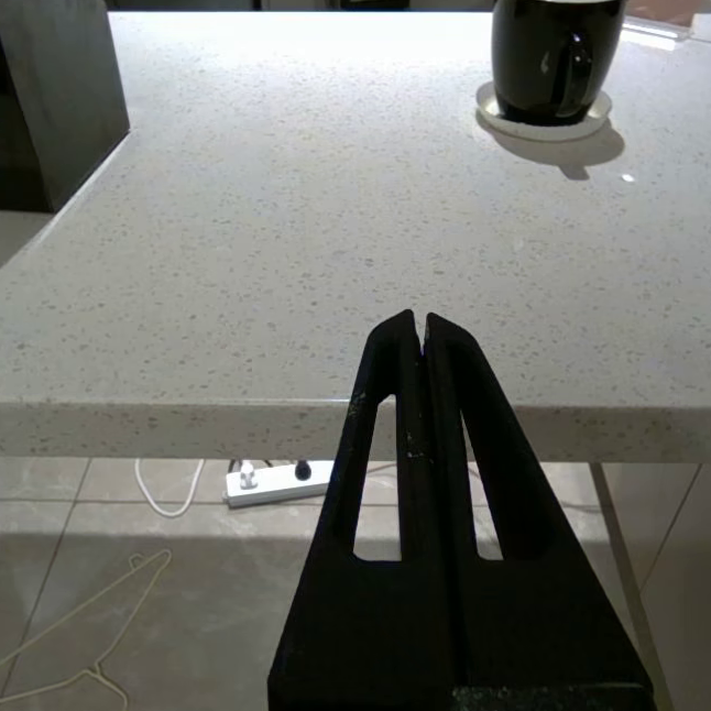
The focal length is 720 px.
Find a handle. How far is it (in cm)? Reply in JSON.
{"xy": [575, 70], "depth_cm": 49.4}
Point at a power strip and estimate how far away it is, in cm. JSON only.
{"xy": [276, 485], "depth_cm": 134.5}
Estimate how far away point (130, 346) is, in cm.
36.1
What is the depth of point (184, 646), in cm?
114.2
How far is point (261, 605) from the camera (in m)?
1.19
